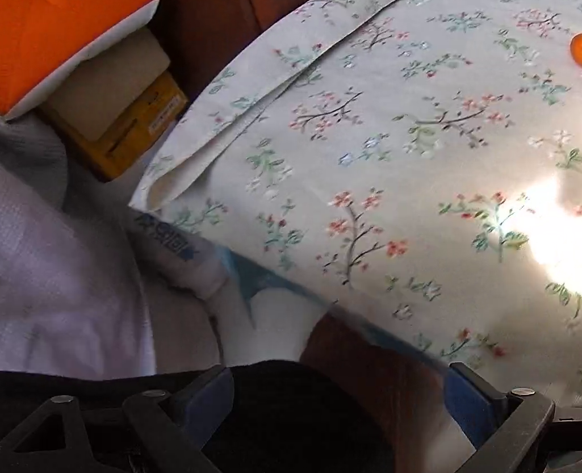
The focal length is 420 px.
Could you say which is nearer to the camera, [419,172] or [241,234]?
[419,172]

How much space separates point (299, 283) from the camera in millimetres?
254

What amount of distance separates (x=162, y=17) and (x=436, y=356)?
39.8 cm

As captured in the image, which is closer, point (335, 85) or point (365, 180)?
point (365, 180)

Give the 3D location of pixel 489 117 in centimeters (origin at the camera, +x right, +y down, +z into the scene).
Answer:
(12.7, -8.1, 24.9)

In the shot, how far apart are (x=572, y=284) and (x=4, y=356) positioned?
0.366m

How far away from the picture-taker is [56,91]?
326mm

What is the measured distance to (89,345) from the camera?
0.335 m

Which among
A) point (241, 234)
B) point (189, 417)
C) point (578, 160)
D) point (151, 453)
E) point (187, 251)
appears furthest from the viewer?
point (187, 251)

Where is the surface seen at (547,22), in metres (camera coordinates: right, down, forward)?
(0.220, -0.198, 0.293)

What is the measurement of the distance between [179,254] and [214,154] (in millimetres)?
270

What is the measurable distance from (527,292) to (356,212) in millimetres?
102

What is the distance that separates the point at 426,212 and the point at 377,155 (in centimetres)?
5.1

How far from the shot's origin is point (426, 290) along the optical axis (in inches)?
7.84

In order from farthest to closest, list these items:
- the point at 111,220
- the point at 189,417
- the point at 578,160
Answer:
the point at 111,220, the point at 578,160, the point at 189,417

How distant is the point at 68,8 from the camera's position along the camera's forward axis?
0.882ft

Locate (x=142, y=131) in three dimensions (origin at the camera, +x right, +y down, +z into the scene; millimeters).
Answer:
(-163, -115, 434)

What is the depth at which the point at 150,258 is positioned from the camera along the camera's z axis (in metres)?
0.510

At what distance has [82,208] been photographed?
0.376 m

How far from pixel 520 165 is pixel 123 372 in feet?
1.239

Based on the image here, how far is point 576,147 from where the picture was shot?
21.6 cm

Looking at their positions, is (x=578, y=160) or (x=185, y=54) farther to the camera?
(x=185, y=54)

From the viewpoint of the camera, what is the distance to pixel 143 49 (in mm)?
375
